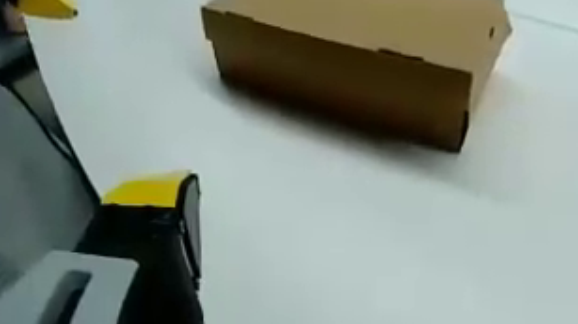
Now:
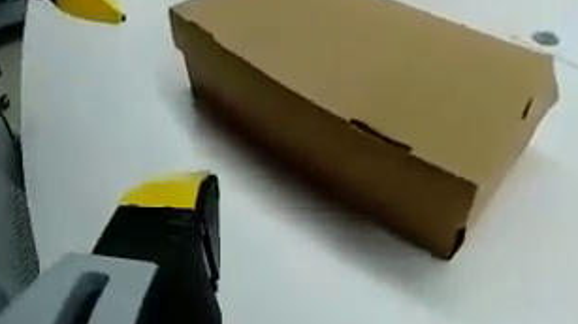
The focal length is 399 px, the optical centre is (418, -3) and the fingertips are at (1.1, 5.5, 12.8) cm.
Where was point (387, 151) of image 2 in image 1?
[401, 68]
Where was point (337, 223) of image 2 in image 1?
[366, 143]
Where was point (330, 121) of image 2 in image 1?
[353, 58]
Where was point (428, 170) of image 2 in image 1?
[435, 75]
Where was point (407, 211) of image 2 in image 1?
[419, 118]
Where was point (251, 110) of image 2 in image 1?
[284, 70]
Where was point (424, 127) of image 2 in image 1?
[426, 47]
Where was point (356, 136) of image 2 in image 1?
[376, 63]
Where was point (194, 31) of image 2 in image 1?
[230, 19]
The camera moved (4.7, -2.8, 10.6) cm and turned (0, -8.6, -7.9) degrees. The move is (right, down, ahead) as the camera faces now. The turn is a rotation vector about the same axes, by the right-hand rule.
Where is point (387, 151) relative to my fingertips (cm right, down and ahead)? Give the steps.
Match in image 1: (401, 68)
Lens distortion: too large to triangulate
Estimated depth ≈ 20.6 cm
Right of the camera ≈ -1.7 cm
Down from the camera ≈ 8.4 cm
From the fingertips = (right, down, depth) - fingertips = (-1.7, 8.4, 20.6) - (1.1, 5.5, 12.8) = (-2.8, 2.9, 7.8) cm
Between the fingers? no
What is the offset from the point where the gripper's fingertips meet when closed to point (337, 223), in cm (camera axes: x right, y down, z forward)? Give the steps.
Match in image 1: (366, 143)
Lens distortion: too large to triangulate
Estimated depth ≈ 24.1 cm
Right of the camera ≈ -5.6 cm
Down from the camera ≈ 15.6 cm
From the fingertips = (right, down, depth) - fingertips = (-5.6, 15.6, 24.1) - (1.1, 5.5, 12.8) = (-6.7, 10.1, 11.3) cm
Between the fingers? no
